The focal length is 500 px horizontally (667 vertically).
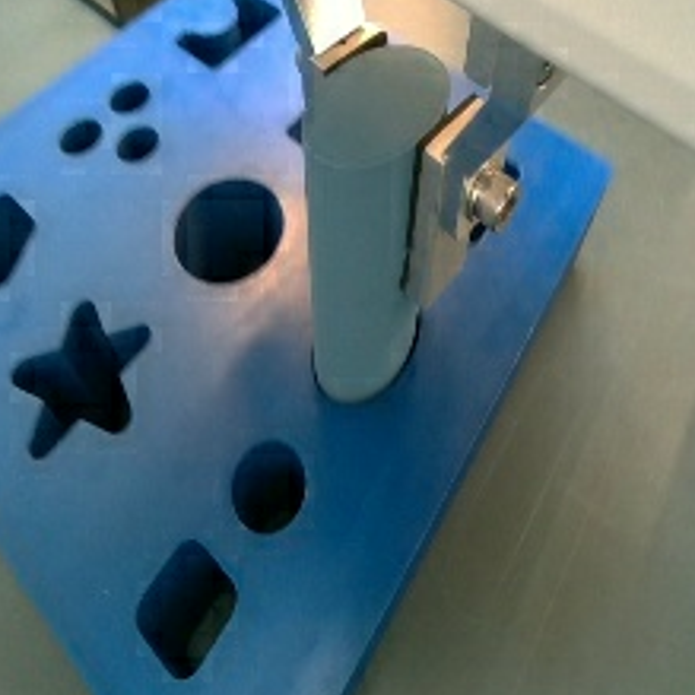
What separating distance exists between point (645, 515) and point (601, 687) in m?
0.055

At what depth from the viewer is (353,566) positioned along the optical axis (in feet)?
0.464

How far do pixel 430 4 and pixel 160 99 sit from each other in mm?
211

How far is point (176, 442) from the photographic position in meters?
0.157

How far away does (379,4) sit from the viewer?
0.346 m

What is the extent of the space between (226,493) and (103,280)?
8.2 cm

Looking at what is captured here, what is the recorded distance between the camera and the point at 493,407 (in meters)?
0.163

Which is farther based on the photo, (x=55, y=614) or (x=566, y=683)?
(x=566, y=683)

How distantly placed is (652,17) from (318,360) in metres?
0.114

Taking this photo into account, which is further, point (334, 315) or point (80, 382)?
point (80, 382)

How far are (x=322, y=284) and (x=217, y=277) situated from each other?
0.112 m

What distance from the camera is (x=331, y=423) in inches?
6.29

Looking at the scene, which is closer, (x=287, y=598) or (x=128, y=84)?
(x=287, y=598)

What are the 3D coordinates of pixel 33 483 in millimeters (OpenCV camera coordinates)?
(-96, 31, 152)

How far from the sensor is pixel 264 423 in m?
0.160

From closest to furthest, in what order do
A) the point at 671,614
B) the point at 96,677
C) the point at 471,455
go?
the point at 96,677
the point at 471,455
the point at 671,614

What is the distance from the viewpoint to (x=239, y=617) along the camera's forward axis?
13.6 cm

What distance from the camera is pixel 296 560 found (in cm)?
14.2

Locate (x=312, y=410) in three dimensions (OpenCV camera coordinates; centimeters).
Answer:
(-1.1, 1.5, 16.2)

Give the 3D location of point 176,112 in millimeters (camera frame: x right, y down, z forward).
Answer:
(-78, -80, 223)

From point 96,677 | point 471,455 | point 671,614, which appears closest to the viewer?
point 96,677

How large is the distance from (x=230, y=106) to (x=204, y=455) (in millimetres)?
128

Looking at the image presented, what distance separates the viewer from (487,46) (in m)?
0.096
